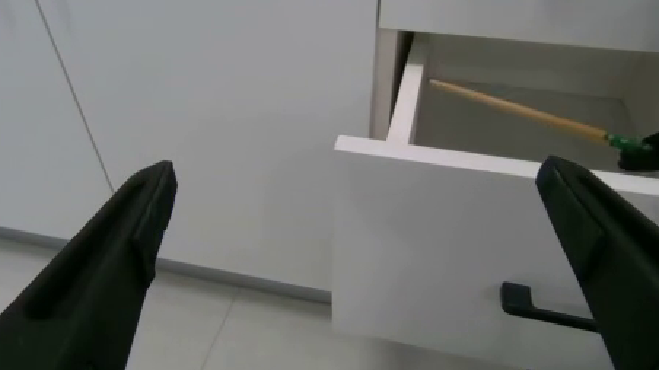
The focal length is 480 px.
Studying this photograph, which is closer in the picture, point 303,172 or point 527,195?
point 527,195

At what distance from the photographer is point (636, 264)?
3.61 inches

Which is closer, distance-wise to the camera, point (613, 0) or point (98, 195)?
point (613, 0)

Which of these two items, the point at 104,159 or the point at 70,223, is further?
the point at 70,223

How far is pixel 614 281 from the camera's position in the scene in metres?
0.10

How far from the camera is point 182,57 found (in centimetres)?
53.9

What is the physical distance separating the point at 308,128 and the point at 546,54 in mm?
358

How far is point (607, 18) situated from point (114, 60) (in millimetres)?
511

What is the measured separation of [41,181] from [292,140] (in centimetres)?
41.6

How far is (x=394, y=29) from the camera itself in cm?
47.7

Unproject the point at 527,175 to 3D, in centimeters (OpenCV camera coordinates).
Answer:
(12.5, -0.6, 30.5)

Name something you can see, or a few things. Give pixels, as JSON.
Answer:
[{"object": "chopstick", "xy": [519, 108]}]

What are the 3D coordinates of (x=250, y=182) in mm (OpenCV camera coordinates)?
(-105, -2, 626)

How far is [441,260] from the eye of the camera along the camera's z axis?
364 mm

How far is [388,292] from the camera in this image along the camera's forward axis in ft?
1.31

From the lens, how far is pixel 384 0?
0.46 metres

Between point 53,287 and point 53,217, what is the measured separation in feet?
2.58

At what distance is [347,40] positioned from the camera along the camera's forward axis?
0.49 m
